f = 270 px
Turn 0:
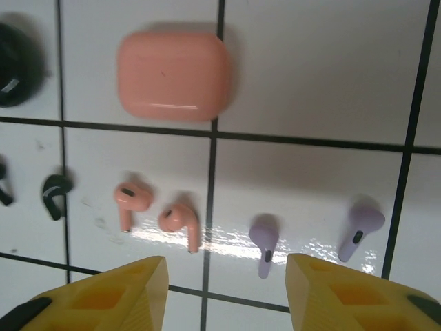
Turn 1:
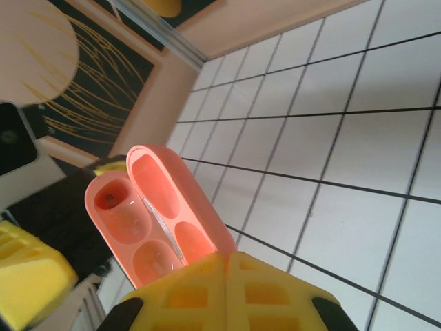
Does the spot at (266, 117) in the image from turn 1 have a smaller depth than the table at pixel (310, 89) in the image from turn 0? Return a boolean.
False

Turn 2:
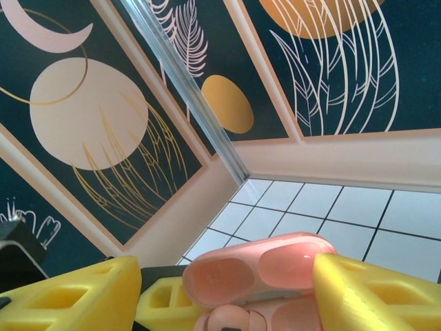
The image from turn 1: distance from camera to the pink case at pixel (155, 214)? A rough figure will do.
112 mm

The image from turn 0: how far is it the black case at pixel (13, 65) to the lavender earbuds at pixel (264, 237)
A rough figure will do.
179 mm

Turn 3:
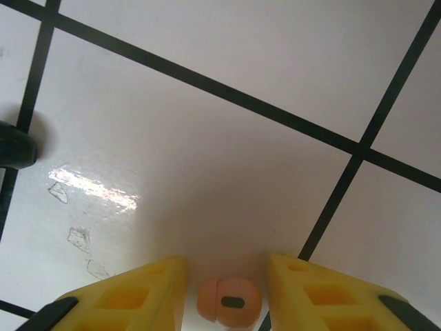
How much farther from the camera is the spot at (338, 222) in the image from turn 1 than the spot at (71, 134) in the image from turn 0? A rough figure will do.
137 mm

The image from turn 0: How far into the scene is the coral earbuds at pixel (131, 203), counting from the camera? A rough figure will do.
160 mm

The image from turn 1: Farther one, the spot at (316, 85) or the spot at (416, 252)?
The spot at (316, 85)

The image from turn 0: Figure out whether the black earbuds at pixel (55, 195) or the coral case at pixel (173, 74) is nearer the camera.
The coral case

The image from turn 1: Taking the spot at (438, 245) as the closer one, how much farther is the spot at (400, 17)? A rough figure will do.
125 mm

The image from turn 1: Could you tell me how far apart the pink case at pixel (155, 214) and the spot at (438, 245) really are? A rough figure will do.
254 mm

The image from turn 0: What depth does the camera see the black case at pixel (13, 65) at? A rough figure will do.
160 mm

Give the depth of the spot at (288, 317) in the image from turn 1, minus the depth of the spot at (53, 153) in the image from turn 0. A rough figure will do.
-121 mm

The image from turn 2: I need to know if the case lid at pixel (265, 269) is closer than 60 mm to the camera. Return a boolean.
False

